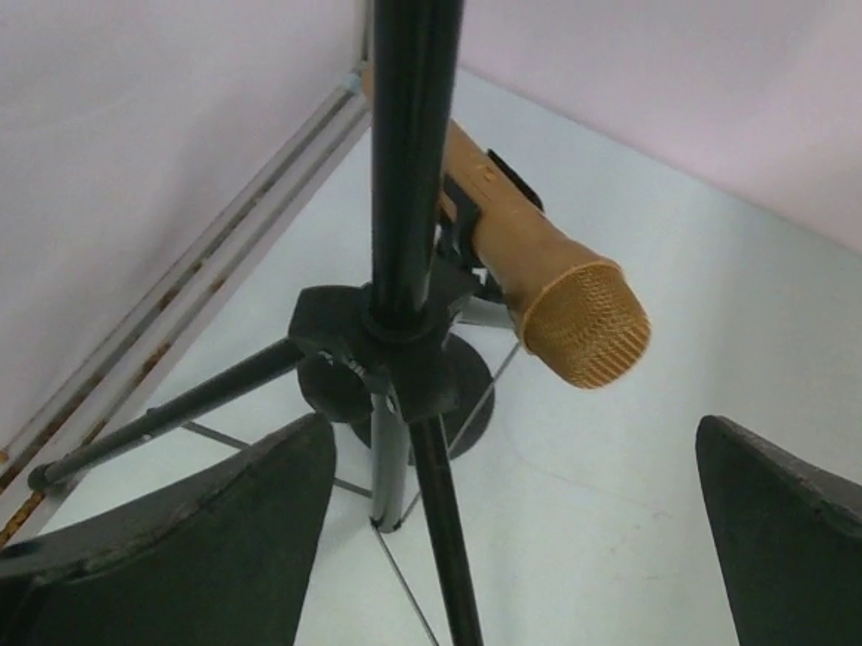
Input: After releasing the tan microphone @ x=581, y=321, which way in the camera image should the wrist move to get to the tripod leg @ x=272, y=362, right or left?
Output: left
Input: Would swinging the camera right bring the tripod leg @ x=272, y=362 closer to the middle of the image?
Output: no
